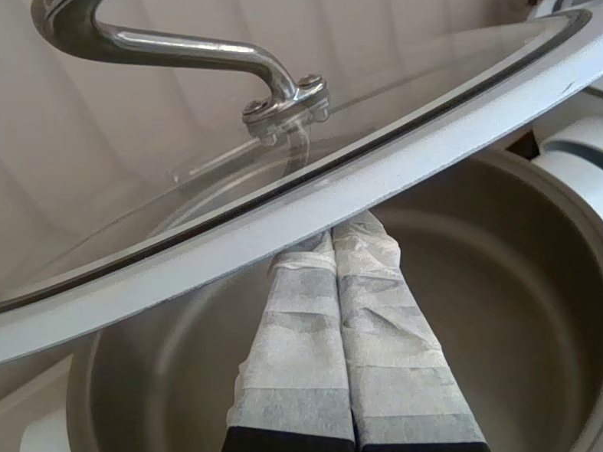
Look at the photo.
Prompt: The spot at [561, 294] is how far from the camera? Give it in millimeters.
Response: 300 millimeters

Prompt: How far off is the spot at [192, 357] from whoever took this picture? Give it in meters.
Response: 0.392 meters

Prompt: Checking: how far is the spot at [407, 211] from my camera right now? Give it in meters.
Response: 0.395 meters

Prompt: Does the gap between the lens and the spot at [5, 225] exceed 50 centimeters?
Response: nope

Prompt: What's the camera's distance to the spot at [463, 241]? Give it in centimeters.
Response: 37.0 centimeters

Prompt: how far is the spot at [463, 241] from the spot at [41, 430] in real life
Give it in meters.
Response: 0.312 meters

